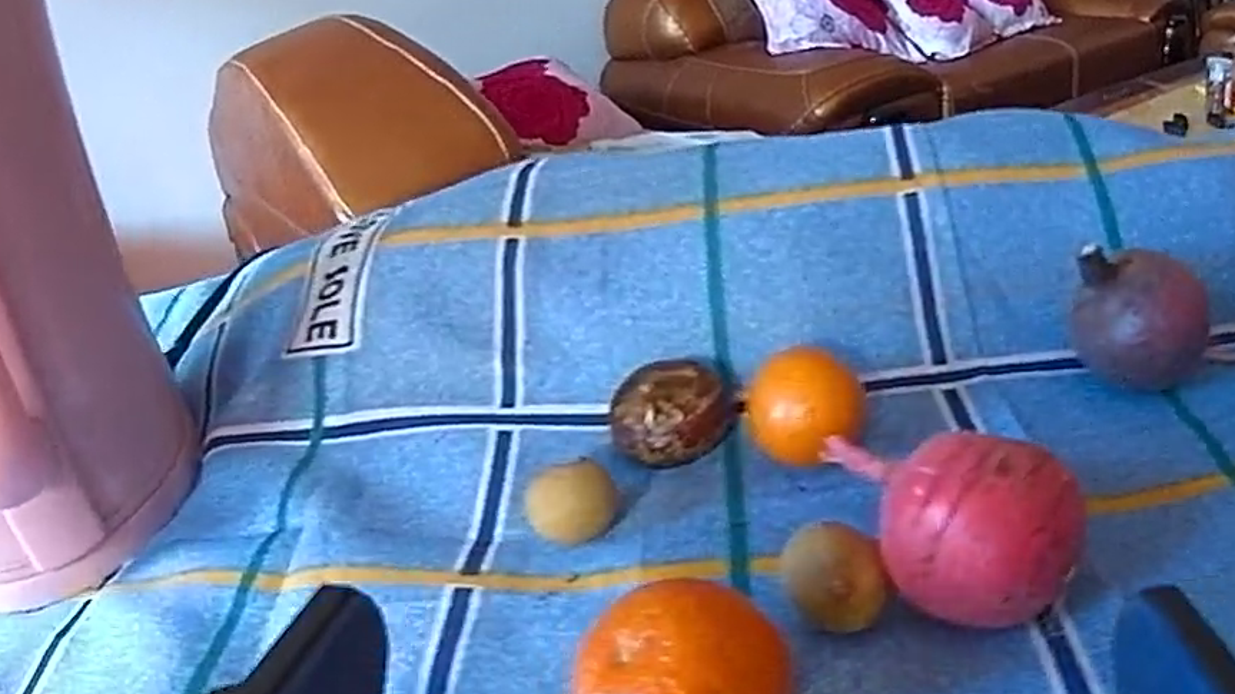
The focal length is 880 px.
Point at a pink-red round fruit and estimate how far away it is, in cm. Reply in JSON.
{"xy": [983, 531], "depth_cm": 18.6}
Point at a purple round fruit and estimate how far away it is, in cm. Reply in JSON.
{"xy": [1141, 316], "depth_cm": 26.6}
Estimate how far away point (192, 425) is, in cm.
31.5
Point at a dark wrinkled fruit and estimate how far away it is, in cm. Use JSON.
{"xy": [669, 414], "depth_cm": 27.7}
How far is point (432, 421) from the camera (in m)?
0.30
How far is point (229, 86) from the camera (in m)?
1.30
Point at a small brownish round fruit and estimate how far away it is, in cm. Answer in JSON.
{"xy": [833, 578], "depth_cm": 20.8}
